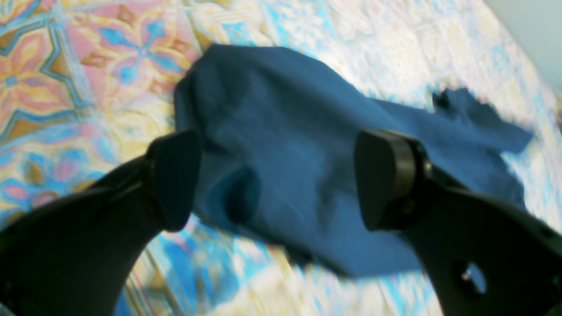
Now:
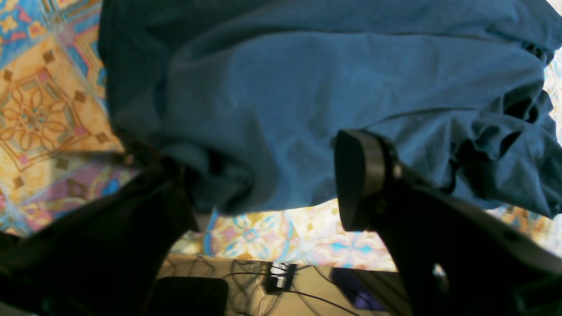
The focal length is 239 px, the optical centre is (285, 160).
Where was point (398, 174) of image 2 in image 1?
on the gripper
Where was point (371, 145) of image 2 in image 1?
on the gripper
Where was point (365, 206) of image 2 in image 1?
on the gripper
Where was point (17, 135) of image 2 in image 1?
out of view
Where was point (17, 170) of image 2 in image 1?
out of view
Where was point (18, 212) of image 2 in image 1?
out of view
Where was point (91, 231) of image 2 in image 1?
on the gripper
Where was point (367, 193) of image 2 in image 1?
on the gripper
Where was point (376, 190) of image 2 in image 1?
on the gripper
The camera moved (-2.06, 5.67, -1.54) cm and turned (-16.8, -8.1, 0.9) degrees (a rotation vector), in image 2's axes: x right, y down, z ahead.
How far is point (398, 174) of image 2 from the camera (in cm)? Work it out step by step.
In image 1: it moves with the camera, so can't triangulate
Depth ≈ 7.7 cm
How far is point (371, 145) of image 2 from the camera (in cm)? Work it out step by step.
In image 1: it moves with the camera, so can't triangulate
Depth ≈ 8.1 cm
